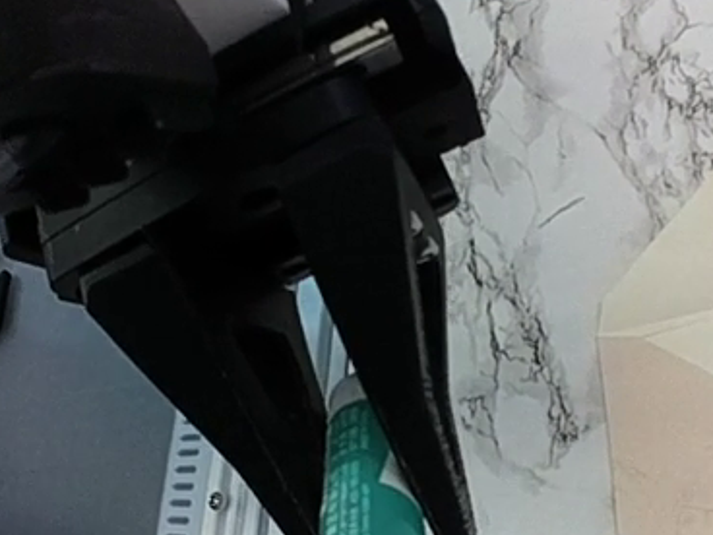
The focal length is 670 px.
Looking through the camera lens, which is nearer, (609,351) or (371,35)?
(371,35)

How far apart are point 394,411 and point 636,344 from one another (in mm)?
206

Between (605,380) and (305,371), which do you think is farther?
(605,380)

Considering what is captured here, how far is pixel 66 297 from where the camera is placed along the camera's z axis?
4.91 inches

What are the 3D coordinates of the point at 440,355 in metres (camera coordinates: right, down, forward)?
(0.018, 0.019, 0.140)

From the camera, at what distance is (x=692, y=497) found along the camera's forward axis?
23.7 centimetres

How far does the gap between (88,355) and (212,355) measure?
0.43 metres

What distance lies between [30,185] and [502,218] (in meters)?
0.30

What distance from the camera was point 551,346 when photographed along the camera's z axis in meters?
0.30

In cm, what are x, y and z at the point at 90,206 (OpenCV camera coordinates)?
(-5.1, -1.2, 12.1)

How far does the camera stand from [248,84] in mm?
119

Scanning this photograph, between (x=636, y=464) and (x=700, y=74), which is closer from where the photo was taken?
(x=636, y=464)

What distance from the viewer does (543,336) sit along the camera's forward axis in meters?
0.31

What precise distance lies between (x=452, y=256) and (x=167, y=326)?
0.26 meters

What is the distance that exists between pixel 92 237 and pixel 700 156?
0.30m

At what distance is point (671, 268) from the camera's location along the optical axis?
11.36 inches

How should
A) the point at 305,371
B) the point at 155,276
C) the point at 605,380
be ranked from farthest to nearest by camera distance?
the point at 605,380
the point at 305,371
the point at 155,276

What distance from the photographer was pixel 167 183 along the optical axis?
0.12 m

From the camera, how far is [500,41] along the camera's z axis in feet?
1.38

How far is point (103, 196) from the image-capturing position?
12.0 centimetres

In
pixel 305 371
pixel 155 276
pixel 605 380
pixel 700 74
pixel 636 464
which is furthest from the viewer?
pixel 700 74

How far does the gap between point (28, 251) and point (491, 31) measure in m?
0.37

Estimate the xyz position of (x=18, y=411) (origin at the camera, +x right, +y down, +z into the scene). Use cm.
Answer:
(-29.5, 12.2, 52.2)
